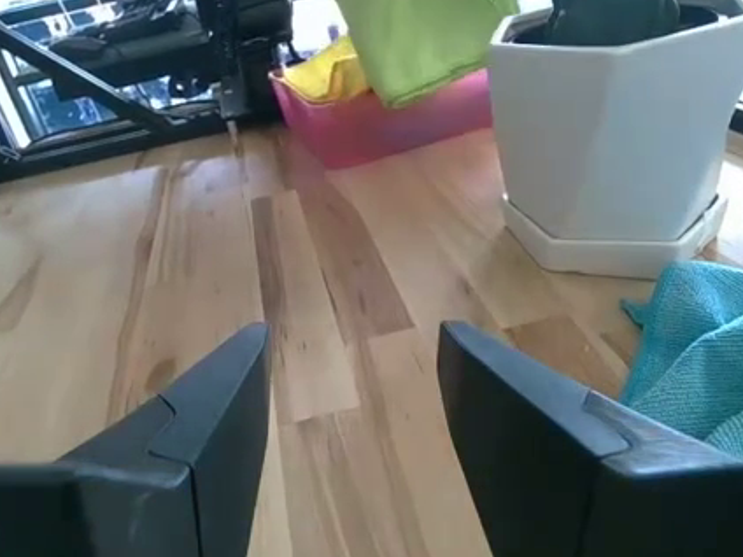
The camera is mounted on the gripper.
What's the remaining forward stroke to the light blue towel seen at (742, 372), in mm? 103 millimeters.
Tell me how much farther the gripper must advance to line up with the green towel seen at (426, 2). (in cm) 42.3 centimeters.
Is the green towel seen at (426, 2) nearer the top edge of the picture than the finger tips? Yes.
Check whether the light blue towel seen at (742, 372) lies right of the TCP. Yes.
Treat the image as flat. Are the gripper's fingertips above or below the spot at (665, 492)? Above.
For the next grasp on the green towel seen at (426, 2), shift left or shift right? Right.
